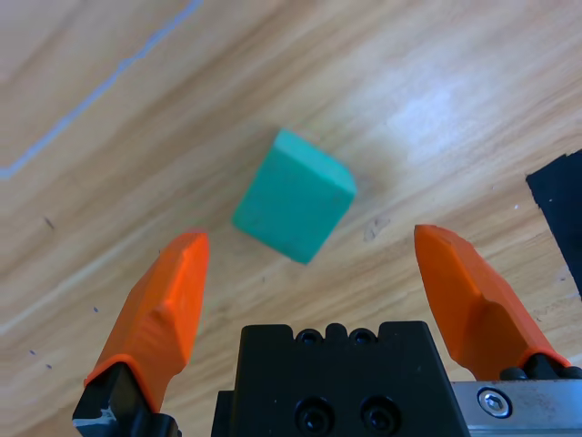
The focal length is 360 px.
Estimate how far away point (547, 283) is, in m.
0.201
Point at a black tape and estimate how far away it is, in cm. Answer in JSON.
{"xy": [558, 208], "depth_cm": 18.3}
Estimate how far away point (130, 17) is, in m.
0.160
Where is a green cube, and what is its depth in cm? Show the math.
Location: (295, 196)
Endpoints: (255, 175), (338, 222)
Apparent size = √((338 − 255)² + (222 − 175)²) = 95 px
Actual size ≈ 3.9 cm
Distance = focal length × actual size / apparent size = 360 × 3.9 / 95 = 14.8 cm
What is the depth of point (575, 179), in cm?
17.6
